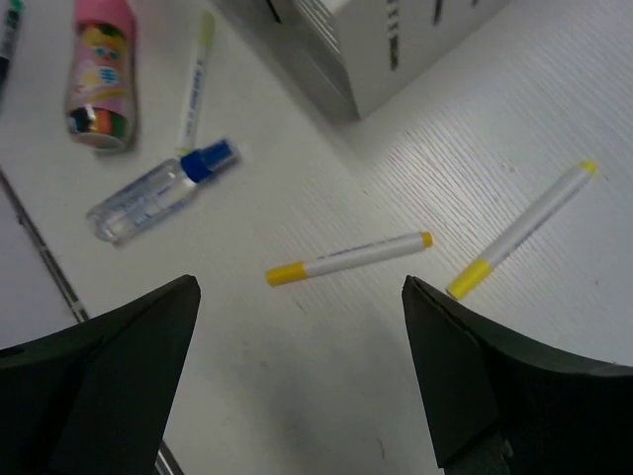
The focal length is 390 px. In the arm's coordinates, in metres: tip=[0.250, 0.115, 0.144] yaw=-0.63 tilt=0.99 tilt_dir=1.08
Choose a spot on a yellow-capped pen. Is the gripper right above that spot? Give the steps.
Yellow-capped pen: pixel (392, 247)
Going straight down, the gripper lands at: (347, 283)
Error right in the picture: about 0.032 m
Error up in the picture: about 0.024 m
Picture right, in the arm's axes = (cos(yaw), sin(yaw)) = (cos(-0.63), sin(-0.63)) = (0.808, -0.589)
Picture up, in the arm's axes = (-sin(yaw), cos(yaw)) = (0.589, 0.808)
Move = error right * picture right + error up * picture up = 0.032 * (0.808, -0.589) + 0.024 * (0.589, 0.808) = (0.040, 0.001) m
Target = tip + move = (0.250, 0.115) + (0.040, 0.001) = (0.290, 0.116) m
Distance to move = sqrt(0.040^2 + 0.001^2) = 0.040 m
Lined up (within 0.02 m)? 0.040 >= 0.02, so no
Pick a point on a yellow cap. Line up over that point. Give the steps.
Yellow cap: pixel (291, 272)
Going straight down, the gripper lands at: (347, 283)
Error right in the picture: about -0.041 m
Error up in the picture: about 0.007 m
Picture right, in the arm's axes = (cos(yaw), sin(yaw)) = (cos(-0.63), sin(-0.63)) = (0.808, -0.589)
Picture up, in the arm's axes = (-sin(yaw), cos(yaw)) = (0.589, 0.808)
Move = error right * picture right + error up * picture up = -0.041 * (0.808, -0.589) + 0.007 * (0.589, 0.808) = (-0.029, 0.030) m
Target = tip + move = (0.250, 0.115) + (-0.029, 0.030) = (0.221, 0.145) m
Distance to move = sqrt((-0.029)^2 + 0.030^2) = 0.042 m
Lined up before the move (within 0.02 m)? 0.042 >= 0.02, so no
